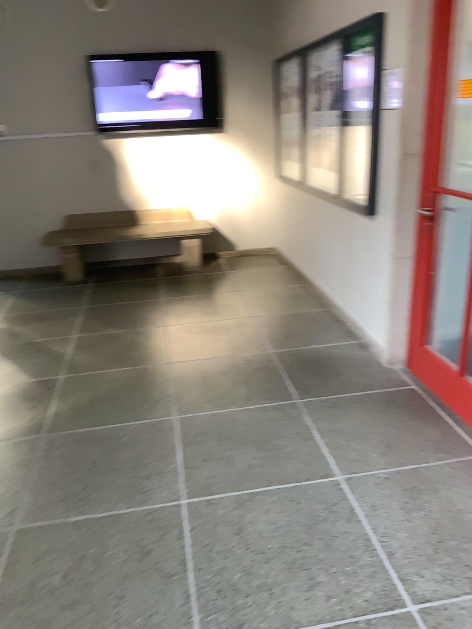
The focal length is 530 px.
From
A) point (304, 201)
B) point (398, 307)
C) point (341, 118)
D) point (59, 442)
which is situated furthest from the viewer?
point (304, 201)

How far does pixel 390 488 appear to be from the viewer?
2.22 metres

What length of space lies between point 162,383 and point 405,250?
1627 mm

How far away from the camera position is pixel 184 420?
2.81 meters

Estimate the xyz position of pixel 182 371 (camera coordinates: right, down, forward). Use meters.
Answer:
(-0.35, 0.37, 3.36)

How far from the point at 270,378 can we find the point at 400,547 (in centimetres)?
142

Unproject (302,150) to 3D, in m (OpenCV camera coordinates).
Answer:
(0.56, -1.41, 4.53)

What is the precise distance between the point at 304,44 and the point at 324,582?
394cm

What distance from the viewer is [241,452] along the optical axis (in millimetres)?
2520

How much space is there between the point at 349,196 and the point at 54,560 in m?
2.78

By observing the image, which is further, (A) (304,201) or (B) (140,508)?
(A) (304,201)

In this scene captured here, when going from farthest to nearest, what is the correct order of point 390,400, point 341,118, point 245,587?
point 341,118, point 390,400, point 245,587

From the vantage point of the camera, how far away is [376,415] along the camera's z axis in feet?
9.07

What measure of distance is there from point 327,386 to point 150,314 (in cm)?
182

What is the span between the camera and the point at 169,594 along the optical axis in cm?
179

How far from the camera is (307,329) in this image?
12.7 ft

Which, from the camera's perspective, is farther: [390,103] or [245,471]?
[390,103]

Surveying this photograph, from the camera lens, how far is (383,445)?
251 centimetres

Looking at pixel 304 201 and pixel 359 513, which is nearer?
pixel 359 513

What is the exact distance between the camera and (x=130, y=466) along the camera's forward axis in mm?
2455

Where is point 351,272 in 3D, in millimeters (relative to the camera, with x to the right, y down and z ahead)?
(815, -284, 3736)

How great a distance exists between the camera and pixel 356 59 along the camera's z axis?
3258 millimetres

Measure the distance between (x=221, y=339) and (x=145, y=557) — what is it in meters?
2.00
